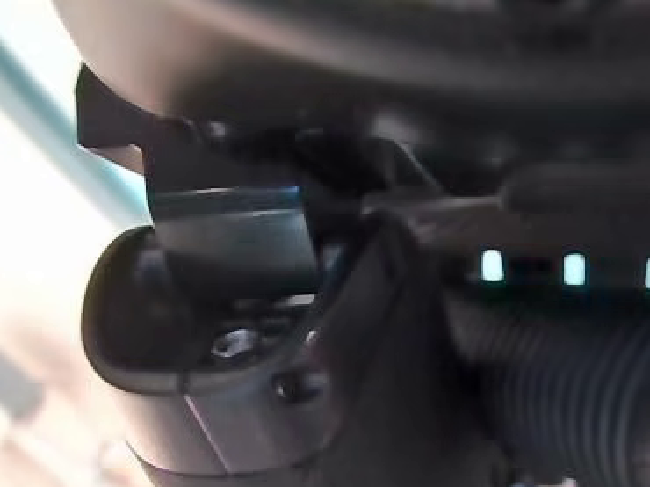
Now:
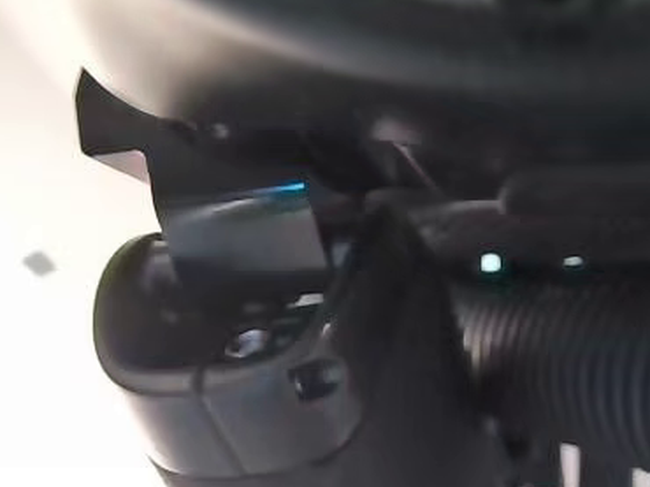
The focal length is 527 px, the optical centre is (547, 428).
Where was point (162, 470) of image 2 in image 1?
on the gripper
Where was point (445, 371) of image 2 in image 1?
on the gripper
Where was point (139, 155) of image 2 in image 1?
on the gripper
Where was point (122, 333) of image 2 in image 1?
on the gripper
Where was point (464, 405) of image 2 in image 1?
on the gripper
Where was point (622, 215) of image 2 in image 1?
on the gripper
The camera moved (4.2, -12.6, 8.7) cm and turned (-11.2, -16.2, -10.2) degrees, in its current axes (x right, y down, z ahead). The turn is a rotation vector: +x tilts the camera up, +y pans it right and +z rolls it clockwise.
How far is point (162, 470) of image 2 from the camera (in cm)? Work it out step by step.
Match in image 1: it moves with the camera, so can't triangulate
Depth by eye ≈ 6.5 cm
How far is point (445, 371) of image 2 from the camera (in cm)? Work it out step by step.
Match in image 1: it moves with the camera, so can't triangulate
Depth by eye ≈ 7.7 cm
